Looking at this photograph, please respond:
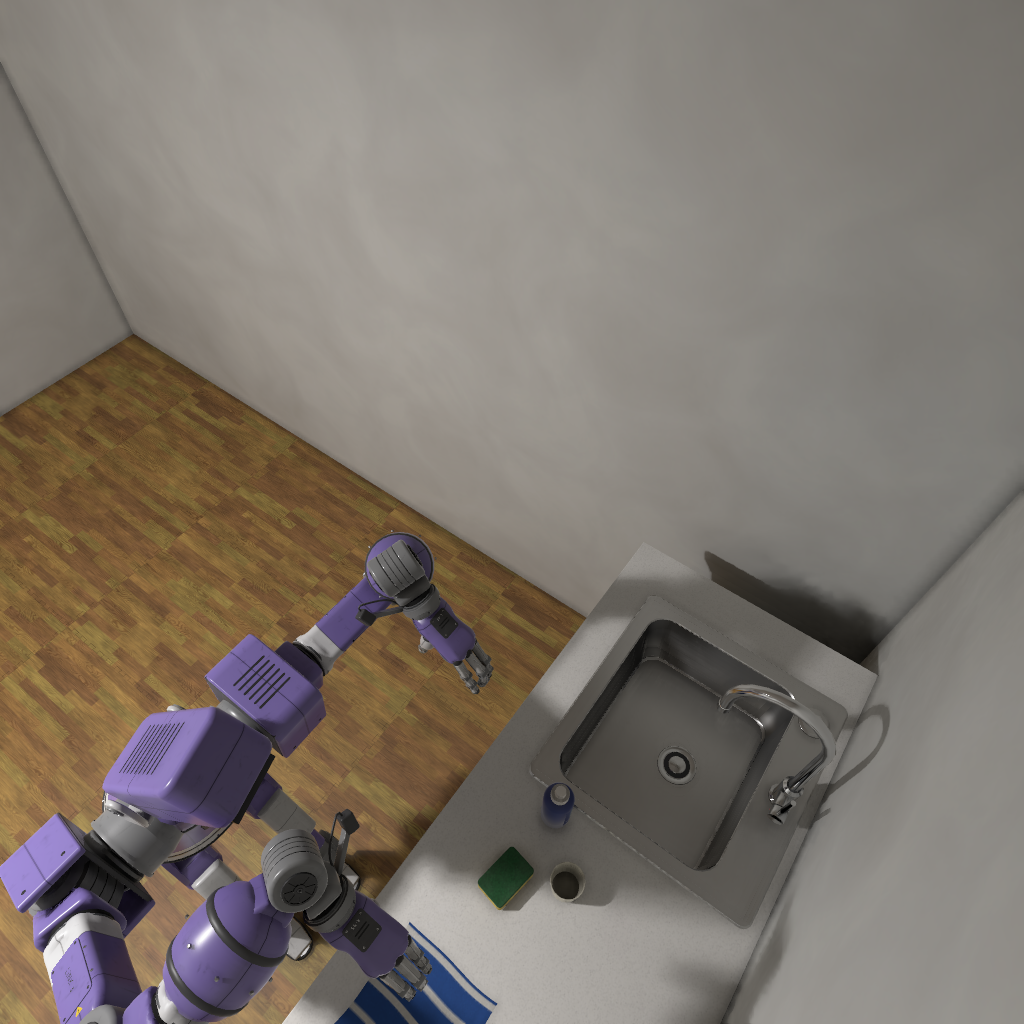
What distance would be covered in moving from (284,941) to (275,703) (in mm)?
411

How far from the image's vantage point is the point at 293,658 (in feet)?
4.211

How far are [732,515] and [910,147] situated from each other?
0.980 metres

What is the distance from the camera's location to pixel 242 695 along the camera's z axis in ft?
3.901

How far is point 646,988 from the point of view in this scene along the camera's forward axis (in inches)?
52.16

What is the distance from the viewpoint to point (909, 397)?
4.662 ft

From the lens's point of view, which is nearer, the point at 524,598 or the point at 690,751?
the point at 690,751

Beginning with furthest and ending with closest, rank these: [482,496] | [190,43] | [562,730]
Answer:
[482,496], [190,43], [562,730]

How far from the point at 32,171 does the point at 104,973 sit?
3144 mm

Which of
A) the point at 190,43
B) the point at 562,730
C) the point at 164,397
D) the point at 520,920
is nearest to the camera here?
the point at 520,920

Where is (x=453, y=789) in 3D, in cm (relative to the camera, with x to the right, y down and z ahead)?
(-19.1, 90.5, 240.9)

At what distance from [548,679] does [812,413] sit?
81.9 centimetres

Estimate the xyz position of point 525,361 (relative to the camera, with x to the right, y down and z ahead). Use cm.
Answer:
(3.7, -41.4, 203.1)

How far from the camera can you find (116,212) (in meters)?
2.927

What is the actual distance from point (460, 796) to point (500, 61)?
4.875ft

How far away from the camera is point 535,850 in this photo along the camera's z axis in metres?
1.458

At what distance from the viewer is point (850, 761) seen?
1.488m

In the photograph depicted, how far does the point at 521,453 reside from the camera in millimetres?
2336

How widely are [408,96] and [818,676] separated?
1617 mm

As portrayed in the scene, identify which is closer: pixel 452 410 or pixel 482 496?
pixel 452 410

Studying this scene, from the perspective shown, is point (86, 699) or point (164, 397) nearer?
point (86, 699)

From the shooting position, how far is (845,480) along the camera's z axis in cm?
164.3

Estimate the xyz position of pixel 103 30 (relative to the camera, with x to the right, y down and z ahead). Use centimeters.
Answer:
(-121.3, -143.0, 219.3)
